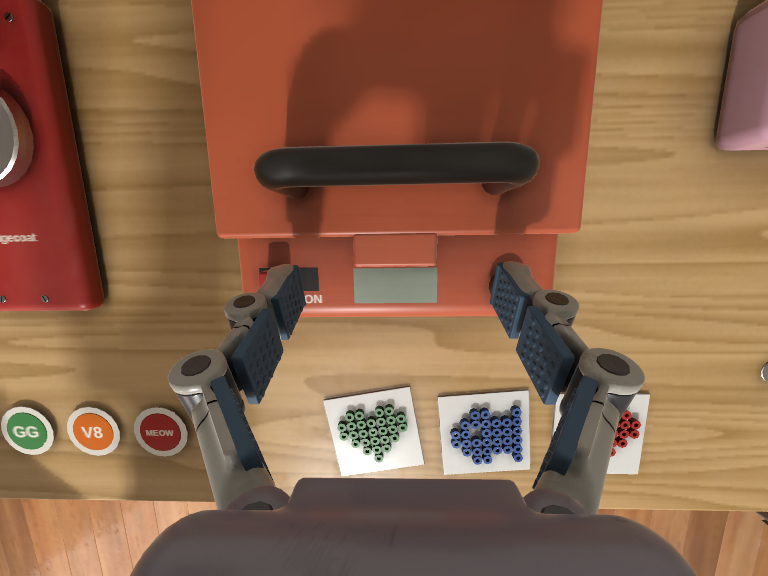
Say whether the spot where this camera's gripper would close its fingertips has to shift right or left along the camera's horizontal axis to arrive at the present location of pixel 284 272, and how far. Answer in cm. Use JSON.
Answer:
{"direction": "left", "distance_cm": 4.9}

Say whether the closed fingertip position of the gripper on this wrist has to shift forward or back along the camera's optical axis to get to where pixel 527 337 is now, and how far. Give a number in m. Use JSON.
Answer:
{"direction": "back", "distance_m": 0.030}

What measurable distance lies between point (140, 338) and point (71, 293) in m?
0.060

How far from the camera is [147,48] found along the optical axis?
0.231m

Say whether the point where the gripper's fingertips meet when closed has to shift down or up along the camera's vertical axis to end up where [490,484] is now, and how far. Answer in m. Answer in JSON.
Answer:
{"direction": "down", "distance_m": 0.031}

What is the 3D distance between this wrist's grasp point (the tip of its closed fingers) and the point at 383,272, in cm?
6.6

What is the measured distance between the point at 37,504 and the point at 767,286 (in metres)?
2.210

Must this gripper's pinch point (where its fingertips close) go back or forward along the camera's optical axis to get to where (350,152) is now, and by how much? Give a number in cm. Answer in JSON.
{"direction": "back", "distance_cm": 3.2}

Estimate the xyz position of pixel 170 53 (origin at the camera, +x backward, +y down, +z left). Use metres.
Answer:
(-0.231, -0.177, 0.162)

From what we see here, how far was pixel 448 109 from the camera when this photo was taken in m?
0.146

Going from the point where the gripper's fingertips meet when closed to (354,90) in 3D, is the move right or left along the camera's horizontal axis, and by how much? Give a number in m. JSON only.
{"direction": "left", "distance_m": 0.020}

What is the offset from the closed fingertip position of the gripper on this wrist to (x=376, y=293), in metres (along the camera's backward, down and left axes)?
(-0.067, 0.002, 0.011)

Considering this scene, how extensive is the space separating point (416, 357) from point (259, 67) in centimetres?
22.4

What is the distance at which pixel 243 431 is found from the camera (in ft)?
0.233

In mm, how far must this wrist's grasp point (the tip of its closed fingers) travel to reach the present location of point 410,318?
125

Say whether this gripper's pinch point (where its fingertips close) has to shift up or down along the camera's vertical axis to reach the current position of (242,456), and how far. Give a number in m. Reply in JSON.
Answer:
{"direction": "down", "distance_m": 0.035}

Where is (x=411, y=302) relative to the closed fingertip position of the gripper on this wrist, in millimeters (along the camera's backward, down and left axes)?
(-68, 8, -13)

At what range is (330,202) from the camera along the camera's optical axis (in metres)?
0.156

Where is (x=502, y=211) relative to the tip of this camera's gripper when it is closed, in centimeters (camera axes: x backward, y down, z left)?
(-1.4, -4.0, -5.4)

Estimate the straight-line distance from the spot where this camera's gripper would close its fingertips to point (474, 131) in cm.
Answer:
8.7
